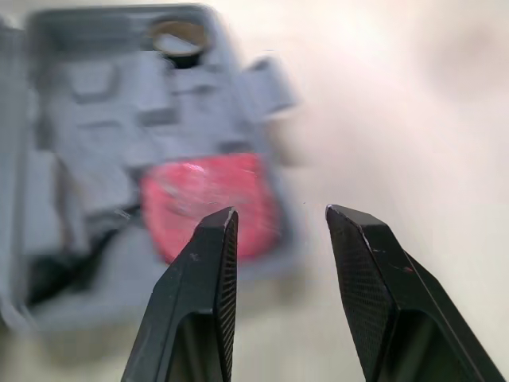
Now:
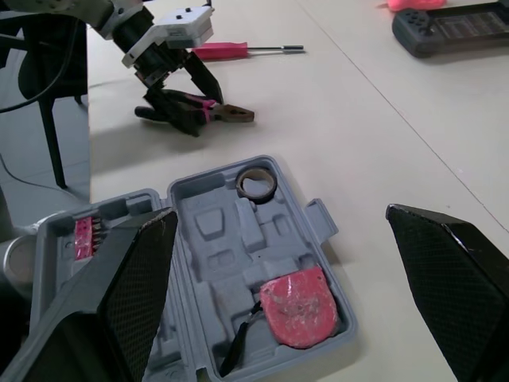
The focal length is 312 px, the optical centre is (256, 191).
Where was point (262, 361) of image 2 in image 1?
[124, 291]
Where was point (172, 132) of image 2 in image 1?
out of view
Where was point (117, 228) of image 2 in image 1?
on the gripper
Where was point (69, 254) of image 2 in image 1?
out of view
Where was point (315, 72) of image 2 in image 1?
out of view
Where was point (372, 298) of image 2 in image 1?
hidden
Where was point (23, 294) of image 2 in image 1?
out of view
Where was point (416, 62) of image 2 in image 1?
out of view
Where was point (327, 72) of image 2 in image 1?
out of view
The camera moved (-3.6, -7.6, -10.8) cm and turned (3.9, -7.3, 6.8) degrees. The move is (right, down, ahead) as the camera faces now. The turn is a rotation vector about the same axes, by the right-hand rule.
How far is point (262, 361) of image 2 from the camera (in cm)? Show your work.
Same point in image 1: (124, 291)
Lens distortion: small
Without the rotation = (124, 291) rotated by (-3.9, 7.3, -6.8) degrees = (179, 323)
Disparity in x = 179 - 262 = -83 px
Pixels from centre = 179 - 256 = -77 px
Depth = (focal length × move right - pixels from centre × move ahead) / disparity = (312 × (-3.6) - (-77) × (-10.8)) / (-83) = (-1123.2 - 831.6) / (-83) = -1954.8 / (-83) = 23.6 cm
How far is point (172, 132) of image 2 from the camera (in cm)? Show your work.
Same point in image 1: out of view, so can't triangulate
Estimated depth ≈ 39.7 cm
